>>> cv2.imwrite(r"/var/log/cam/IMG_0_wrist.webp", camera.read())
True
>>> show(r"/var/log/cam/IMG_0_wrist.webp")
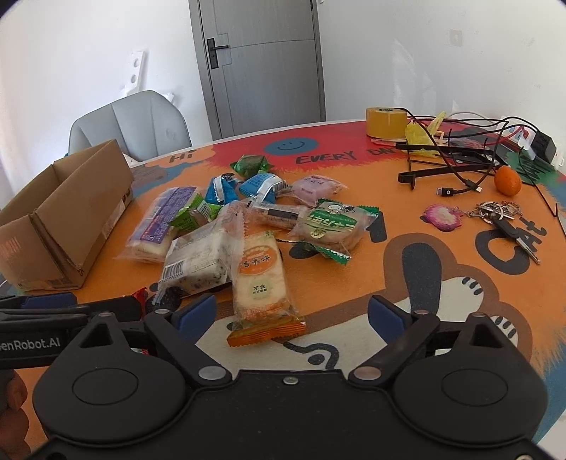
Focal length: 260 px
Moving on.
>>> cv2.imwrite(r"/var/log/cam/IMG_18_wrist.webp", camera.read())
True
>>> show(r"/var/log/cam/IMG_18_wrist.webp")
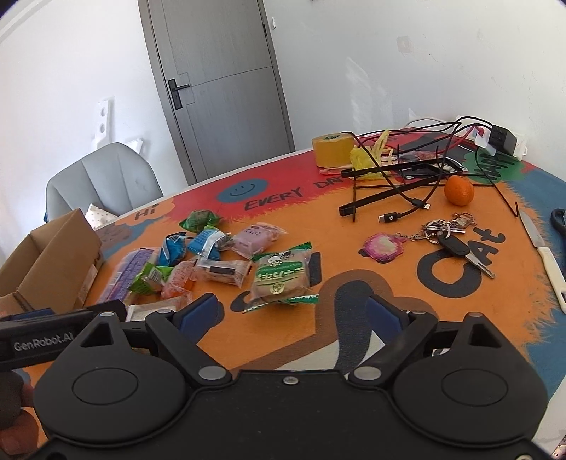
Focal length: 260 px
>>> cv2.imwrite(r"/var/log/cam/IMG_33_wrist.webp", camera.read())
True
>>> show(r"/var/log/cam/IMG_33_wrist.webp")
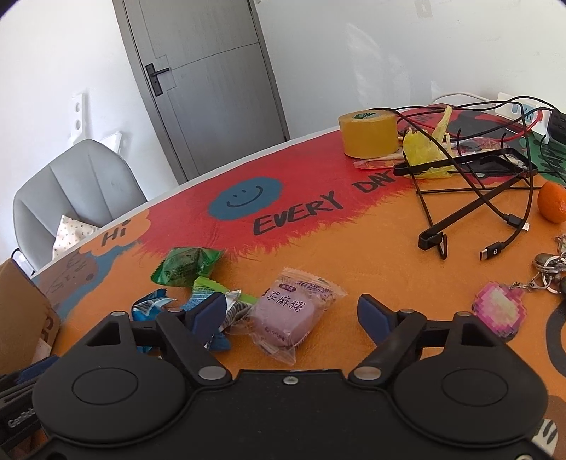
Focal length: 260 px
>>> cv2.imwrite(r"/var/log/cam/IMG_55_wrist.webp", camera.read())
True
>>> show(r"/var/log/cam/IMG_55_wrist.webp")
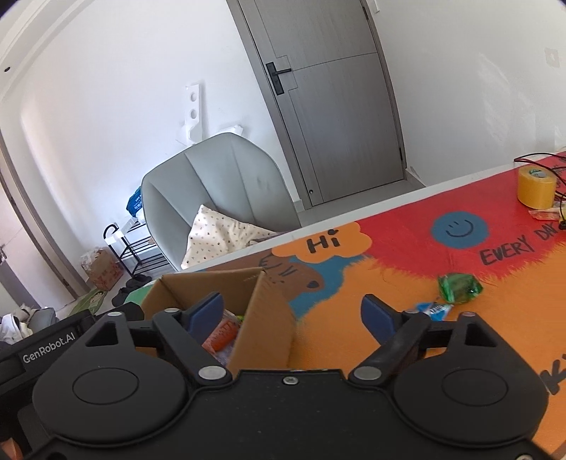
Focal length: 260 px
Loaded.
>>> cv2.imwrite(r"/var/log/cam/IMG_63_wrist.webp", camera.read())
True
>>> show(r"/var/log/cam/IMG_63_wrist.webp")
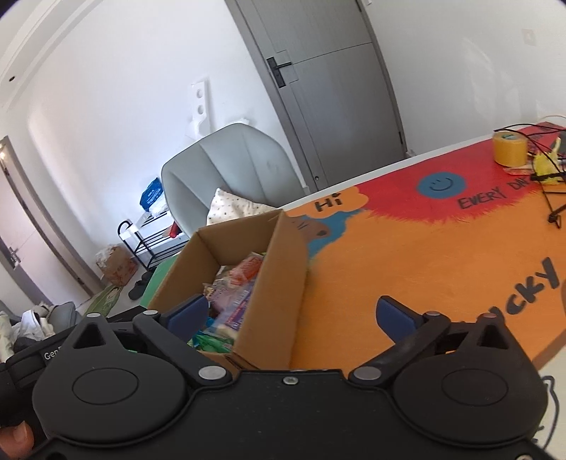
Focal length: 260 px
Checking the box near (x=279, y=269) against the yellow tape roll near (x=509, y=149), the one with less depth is the box.
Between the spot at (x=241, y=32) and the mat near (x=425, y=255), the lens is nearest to the mat near (x=425, y=255).
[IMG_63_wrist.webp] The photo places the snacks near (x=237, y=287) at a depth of 33.6 cm.
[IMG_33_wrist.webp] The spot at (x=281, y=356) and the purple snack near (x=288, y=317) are 2.3 cm apart.
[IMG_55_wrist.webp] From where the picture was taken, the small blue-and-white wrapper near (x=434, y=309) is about 22.7 cm away.
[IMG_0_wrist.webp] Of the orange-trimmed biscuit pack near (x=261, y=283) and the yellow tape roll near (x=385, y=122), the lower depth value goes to the orange-trimmed biscuit pack.
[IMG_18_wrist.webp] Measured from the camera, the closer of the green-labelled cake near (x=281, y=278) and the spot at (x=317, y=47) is the green-labelled cake near (x=281, y=278).
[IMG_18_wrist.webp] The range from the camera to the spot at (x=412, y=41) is 54.7 cm.
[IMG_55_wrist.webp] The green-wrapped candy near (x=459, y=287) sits 23.0 cm from the camera.
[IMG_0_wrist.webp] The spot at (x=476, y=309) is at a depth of 15.7 cm.
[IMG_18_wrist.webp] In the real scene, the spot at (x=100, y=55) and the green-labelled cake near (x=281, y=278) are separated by 207.4 cm, point to point.
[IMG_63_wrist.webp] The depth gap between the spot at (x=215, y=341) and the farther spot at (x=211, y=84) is 131.3 cm.
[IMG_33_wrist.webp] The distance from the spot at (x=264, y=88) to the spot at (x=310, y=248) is 172.0 cm.
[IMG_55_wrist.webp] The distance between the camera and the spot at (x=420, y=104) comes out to 125.5 cm.
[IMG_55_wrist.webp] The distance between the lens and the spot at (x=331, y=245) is 41.1 cm.
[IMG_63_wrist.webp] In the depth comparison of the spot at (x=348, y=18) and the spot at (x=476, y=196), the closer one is the spot at (x=476, y=196).
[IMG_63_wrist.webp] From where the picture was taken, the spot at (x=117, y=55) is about 130.5 cm away.
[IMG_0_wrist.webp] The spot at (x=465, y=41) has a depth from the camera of 47.9 cm.
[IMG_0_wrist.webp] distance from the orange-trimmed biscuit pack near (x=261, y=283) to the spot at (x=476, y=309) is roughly 16.0 cm
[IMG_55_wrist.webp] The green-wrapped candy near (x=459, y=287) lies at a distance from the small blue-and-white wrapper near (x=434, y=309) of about 3.7 cm.
